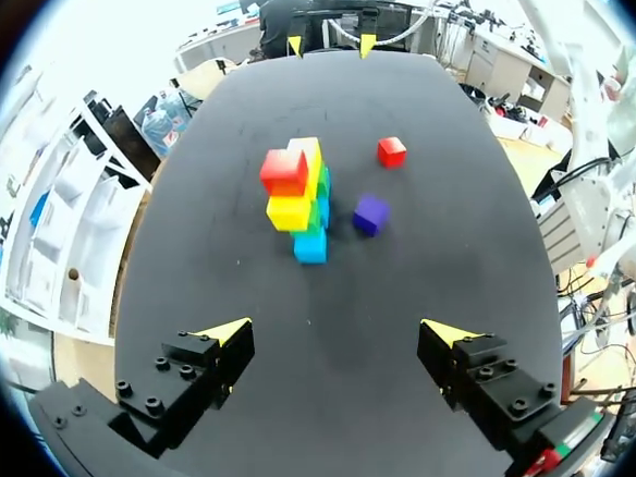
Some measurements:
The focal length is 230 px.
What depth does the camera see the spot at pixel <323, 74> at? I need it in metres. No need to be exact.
0.47 m.
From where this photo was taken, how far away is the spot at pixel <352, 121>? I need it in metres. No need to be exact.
0.36 m.
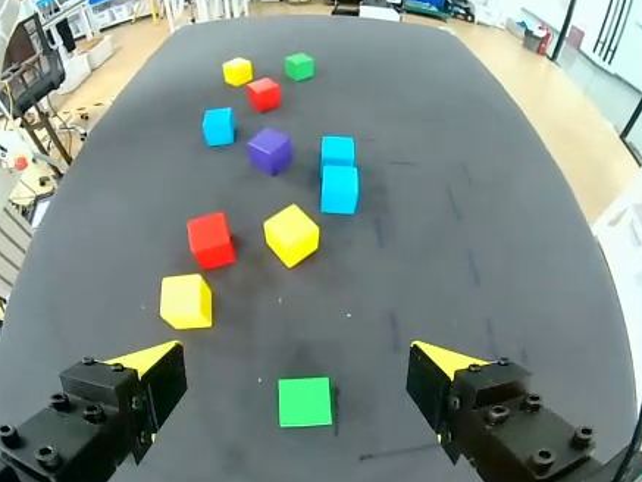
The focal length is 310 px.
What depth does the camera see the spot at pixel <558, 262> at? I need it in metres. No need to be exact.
0.26 m.
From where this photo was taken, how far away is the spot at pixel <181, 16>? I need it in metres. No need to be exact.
2.76 m.
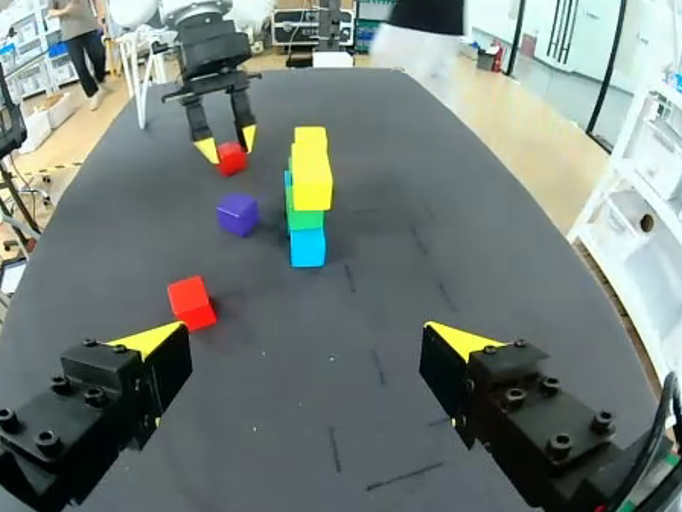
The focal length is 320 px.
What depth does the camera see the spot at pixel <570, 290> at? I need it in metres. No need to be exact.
0.30 m.
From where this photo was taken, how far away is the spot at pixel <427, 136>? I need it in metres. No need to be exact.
0.49 m.
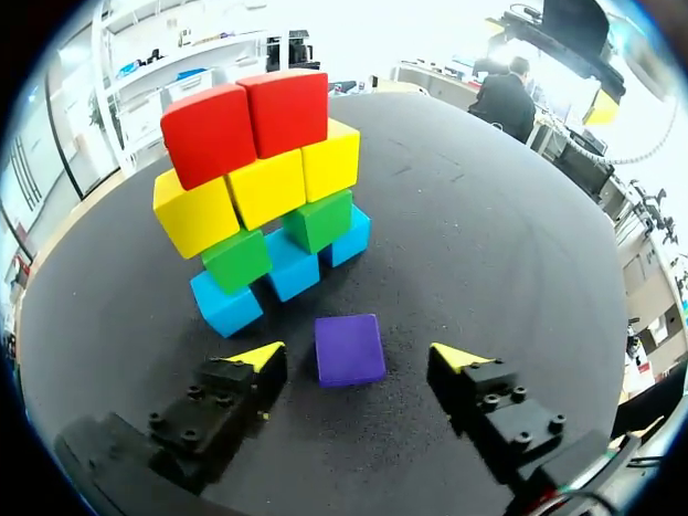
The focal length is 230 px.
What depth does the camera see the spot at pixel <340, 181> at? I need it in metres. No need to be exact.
0.11 m.
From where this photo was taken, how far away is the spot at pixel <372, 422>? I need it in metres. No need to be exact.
0.10 m.
